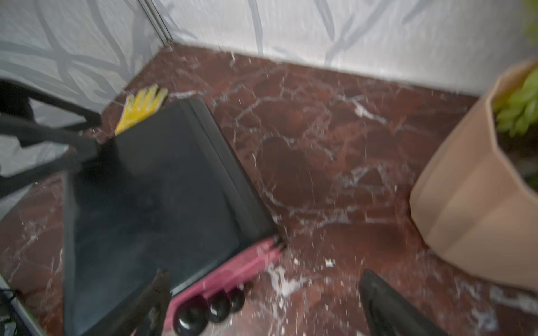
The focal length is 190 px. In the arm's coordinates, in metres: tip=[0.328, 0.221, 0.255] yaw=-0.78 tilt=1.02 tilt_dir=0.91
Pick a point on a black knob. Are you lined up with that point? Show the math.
Black knob: at (191, 317)
Where the gripper would land if lowered straight down: (291, 287)
Error right in the picture ≈ -0.074 m
Error up in the picture ≈ -0.024 m
Picture right, in the arm's axes = (cos(yaw), sin(yaw)) = (cos(-0.78), sin(-0.78)) = (0.711, -0.703)
Picture up, in the arm's axes = (-sin(yaw), cos(yaw)) = (0.703, 0.711)
Move = error right · picture right + error up · picture up = -0.074 · (0.711, -0.703) + (-0.024) · (0.703, 0.711) = (-0.069, 0.035) m
New position = tip + move = (0.328, 0.221) + (-0.069, 0.035) = (0.259, 0.256) m
Distance to move = √((-0.069)² + 0.035²) = 0.077 m
Lined up (within 0.02 m)? 0.077 ≥ 0.02, so no
